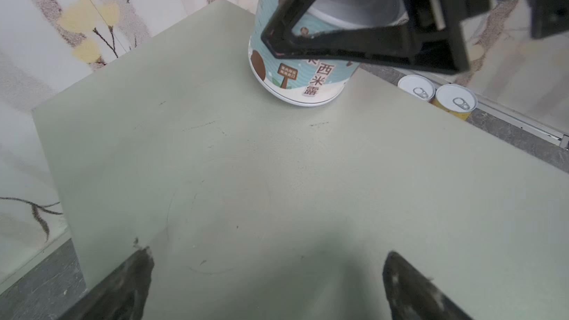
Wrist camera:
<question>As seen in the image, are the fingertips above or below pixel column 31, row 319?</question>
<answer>above</answer>
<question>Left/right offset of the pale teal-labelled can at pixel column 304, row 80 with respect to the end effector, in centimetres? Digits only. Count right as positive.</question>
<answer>2.4</answer>
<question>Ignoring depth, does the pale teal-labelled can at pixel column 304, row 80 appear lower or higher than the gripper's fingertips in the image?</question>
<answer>higher</answer>
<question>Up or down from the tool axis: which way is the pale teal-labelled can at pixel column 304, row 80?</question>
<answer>up</answer>
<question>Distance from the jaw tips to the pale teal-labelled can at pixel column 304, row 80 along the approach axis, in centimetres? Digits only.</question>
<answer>7.1</answer>
